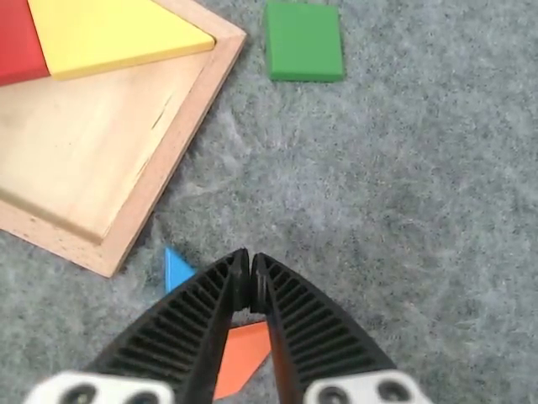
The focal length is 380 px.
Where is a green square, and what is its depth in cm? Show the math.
Position in the image: (303, 40)
Opposite edges: (265, 41), (340, 41)
Apparent size = 340 - 265 = 75 px
Actual size ≈ 3.7 cm
Distance = focal length × actual size / apparent size = 380 × 3.7 / 75 = 18.7 cm
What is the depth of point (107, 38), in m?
0.162
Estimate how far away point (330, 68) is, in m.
0.181
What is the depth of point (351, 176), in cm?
18.6
